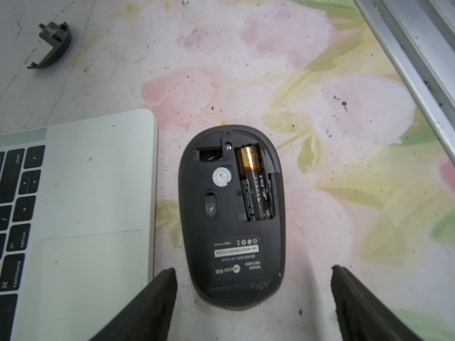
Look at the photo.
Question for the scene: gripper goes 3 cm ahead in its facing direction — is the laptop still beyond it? Yes.
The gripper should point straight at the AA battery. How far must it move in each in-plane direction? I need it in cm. right 0.1 / up 3.3
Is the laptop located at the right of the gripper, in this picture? No.
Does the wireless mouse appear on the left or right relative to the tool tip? left
